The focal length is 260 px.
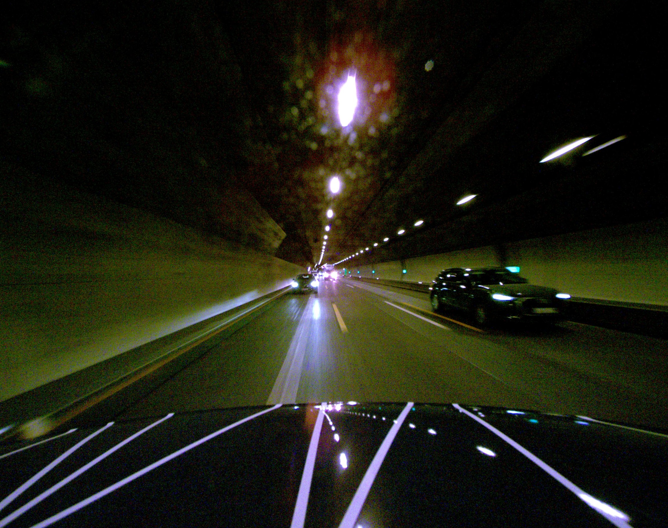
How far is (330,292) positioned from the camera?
2002 centimetres

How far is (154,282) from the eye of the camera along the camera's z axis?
6186mm

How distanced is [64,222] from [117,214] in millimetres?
1042

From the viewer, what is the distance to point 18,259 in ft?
11.1

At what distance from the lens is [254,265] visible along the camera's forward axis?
15647mm

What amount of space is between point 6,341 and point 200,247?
561 cm

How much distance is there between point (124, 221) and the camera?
520 cm

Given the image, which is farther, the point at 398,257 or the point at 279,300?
the point at 398,257

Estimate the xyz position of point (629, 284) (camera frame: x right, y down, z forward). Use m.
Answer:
(11.09, 0.78, 9.99)

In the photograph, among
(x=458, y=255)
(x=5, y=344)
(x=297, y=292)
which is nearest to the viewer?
(x=5, y=344)

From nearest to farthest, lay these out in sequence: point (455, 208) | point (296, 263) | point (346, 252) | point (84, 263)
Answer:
1. point (84, 263)
2. point (455, 208)
3. point (296, 263)
4. point (346, 252)

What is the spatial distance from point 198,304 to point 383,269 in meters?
41.7

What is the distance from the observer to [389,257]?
41.7 metres

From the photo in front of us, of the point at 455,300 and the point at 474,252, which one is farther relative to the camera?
the point at 474,252

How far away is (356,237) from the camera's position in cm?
2865

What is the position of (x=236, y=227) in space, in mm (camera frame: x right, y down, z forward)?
(-4302, -1566, 11117)

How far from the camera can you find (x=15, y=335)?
320cm

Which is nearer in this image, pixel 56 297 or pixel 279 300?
pixel 56 297

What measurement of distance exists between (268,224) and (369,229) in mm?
10224

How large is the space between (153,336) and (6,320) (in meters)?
2.69

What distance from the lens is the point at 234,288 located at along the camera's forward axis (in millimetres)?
11781

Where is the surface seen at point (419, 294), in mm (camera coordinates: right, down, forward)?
(3541, 1299, 10768)

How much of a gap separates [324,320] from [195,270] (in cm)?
462
